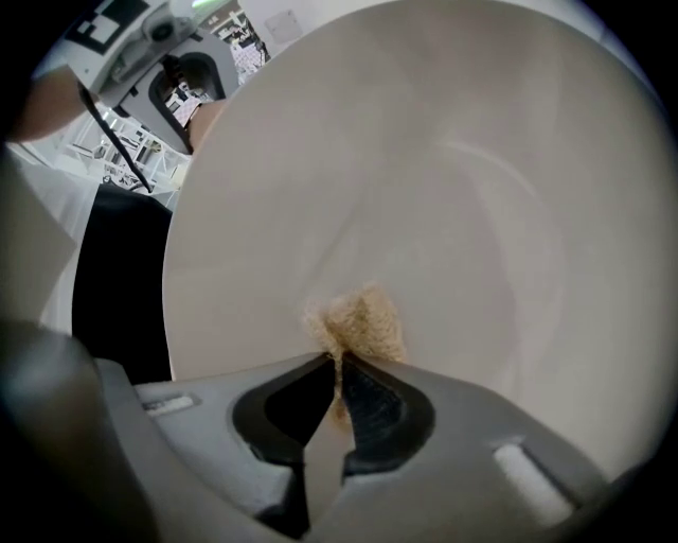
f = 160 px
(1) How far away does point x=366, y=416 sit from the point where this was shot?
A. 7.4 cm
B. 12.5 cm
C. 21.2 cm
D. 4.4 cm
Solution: A. 7.4 cm
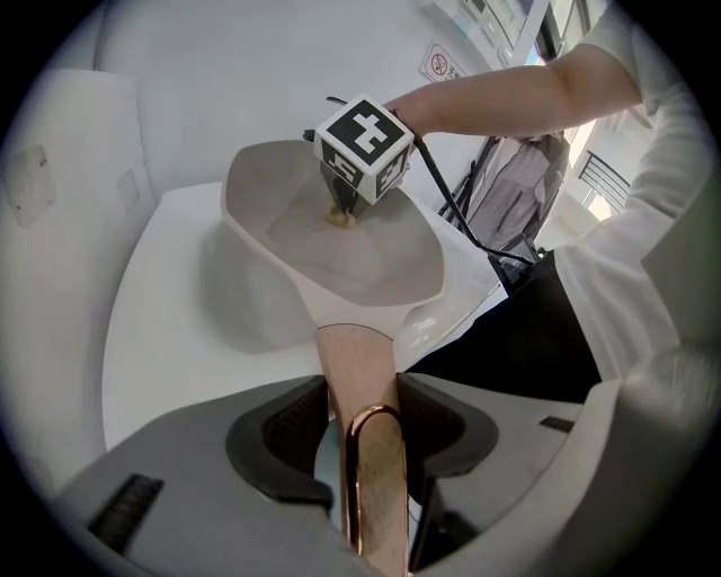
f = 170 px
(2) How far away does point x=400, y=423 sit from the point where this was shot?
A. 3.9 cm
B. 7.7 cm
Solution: B. 7.7 cm
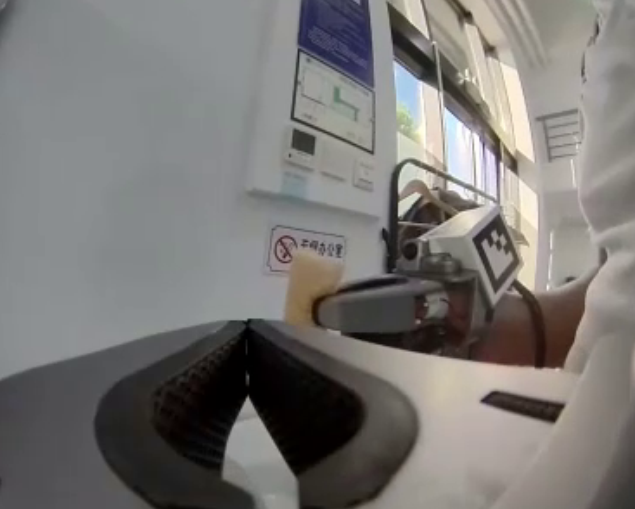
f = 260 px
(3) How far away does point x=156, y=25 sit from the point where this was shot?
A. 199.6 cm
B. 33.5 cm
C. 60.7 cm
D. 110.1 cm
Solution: B. 33.5 cm
